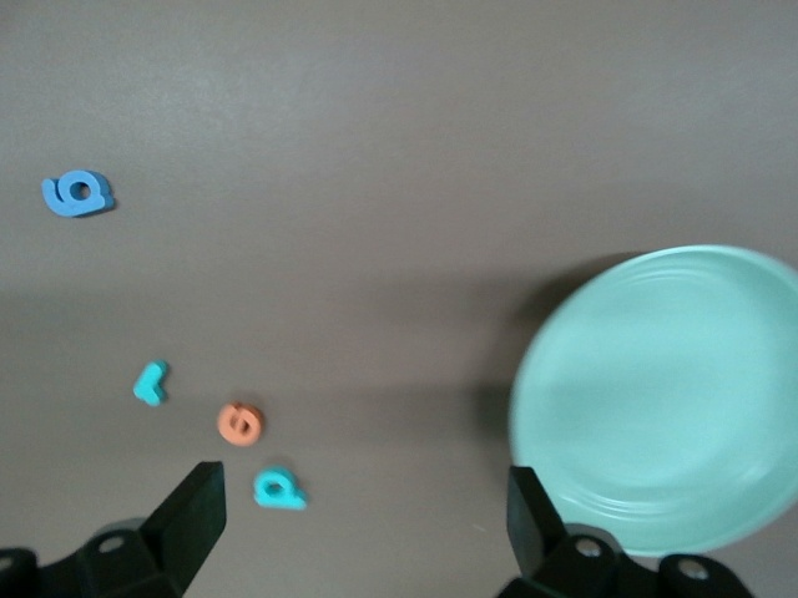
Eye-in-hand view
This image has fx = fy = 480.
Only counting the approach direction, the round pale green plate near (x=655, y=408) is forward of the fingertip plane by 13.7 cm.
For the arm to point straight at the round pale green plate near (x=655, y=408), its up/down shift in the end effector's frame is 2.5 cm down.
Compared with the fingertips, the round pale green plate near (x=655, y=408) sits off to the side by 17.3 cm right.
